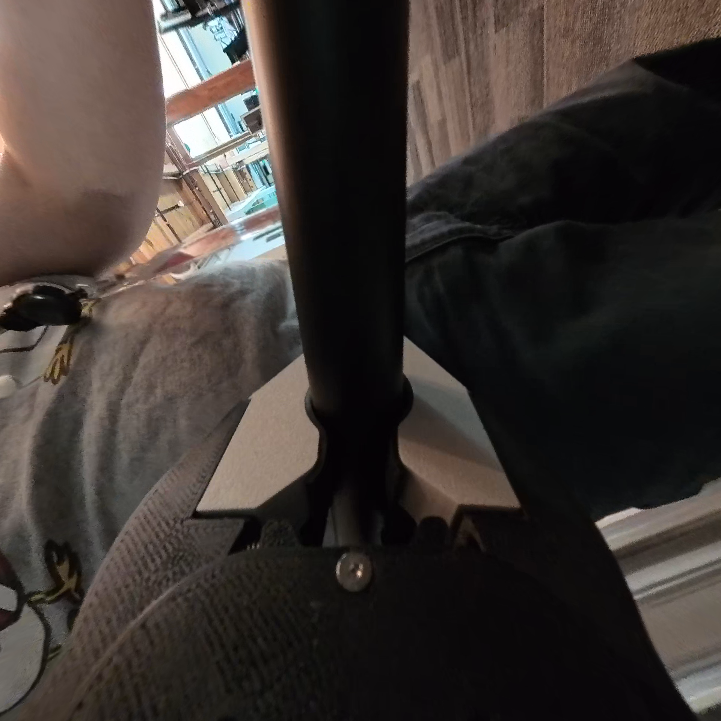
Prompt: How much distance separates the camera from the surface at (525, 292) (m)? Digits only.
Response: 0.239

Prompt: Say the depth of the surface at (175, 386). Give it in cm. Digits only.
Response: 20.4

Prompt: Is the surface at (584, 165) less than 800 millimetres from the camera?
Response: yes

